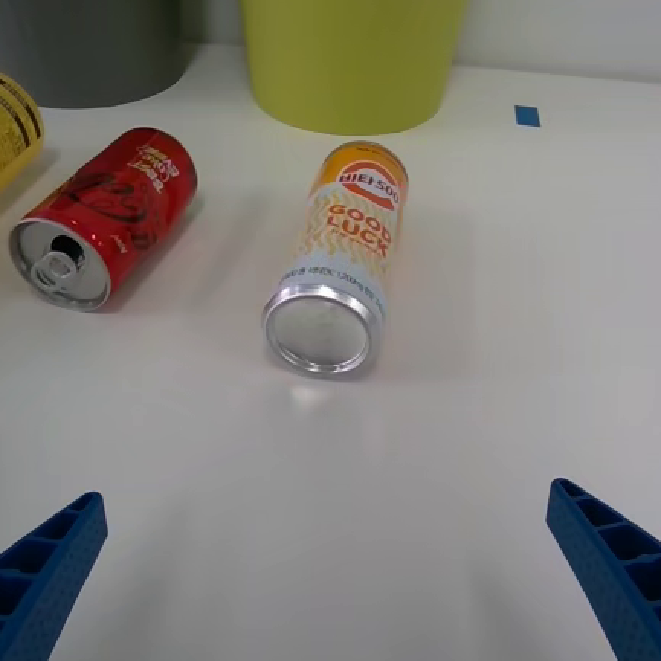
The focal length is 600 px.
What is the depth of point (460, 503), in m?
0.230
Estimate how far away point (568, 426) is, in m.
0.259
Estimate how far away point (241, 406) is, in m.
0.260
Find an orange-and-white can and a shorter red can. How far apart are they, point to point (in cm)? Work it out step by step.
Orange-and-white can: pixel (344, 254), depth ~ 25.6 cm
Shorter red can: pixel (104, 212), depth ~ 28.0 cm
Offset in the image plane ~ 11.4 cm
Depth offset = 28.0 - 25.6 = 2.4 cm
Straight-line distance = sqrt(offset in the image plane**2 + depth offset**2) = sqrt(11.4**2 + 2.4**2) = 11.6 cm
